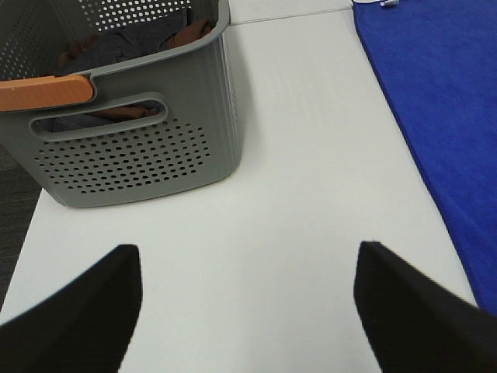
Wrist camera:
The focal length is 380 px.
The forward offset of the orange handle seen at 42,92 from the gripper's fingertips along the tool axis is 20.9 centimetres.
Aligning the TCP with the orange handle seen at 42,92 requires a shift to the left.
